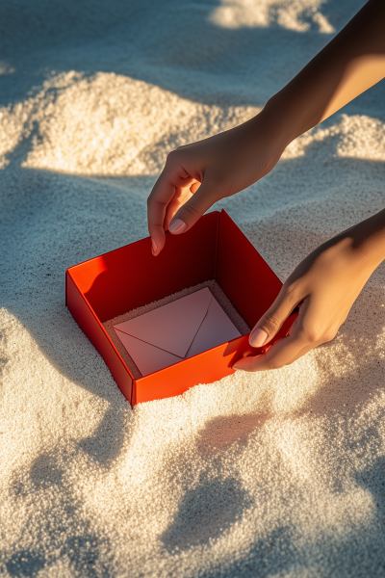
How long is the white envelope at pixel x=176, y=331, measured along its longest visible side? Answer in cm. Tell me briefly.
I'd guess 10.3 cm.
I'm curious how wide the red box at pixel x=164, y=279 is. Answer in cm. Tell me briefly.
18.9 cm wide.
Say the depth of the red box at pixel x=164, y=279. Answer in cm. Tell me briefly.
Approximately 80.8 cm.
